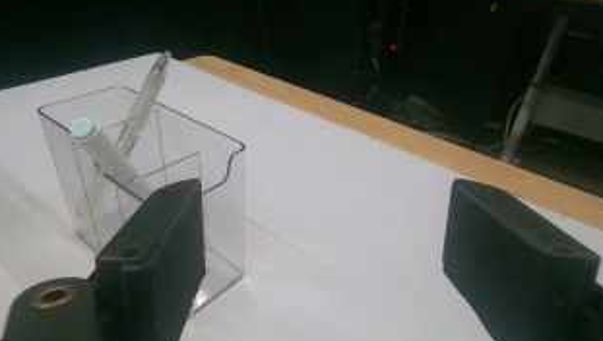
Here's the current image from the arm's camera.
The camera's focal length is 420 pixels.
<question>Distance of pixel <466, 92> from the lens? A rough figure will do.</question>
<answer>182 cm</answer>
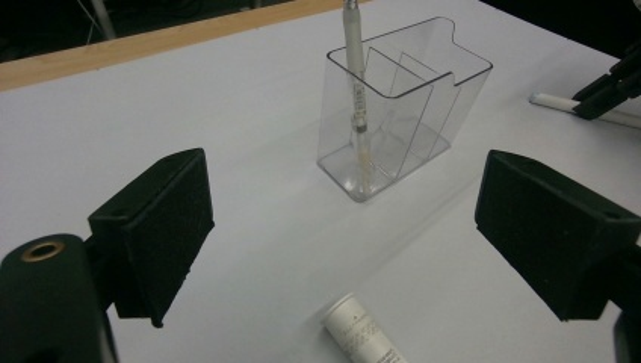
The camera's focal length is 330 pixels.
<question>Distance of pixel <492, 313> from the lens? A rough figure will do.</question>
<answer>21 cm</answer>
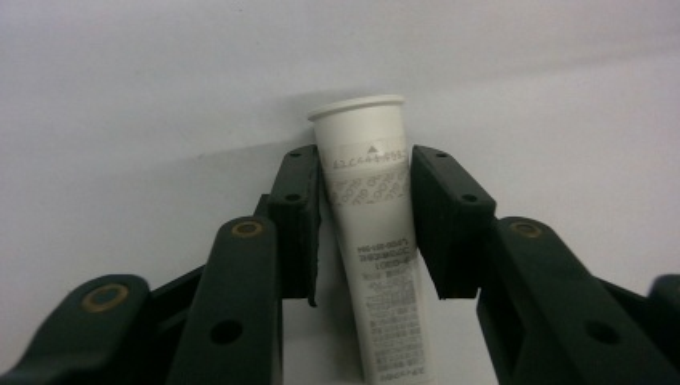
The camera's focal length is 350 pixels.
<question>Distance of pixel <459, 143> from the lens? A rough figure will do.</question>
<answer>12 cm</answer>
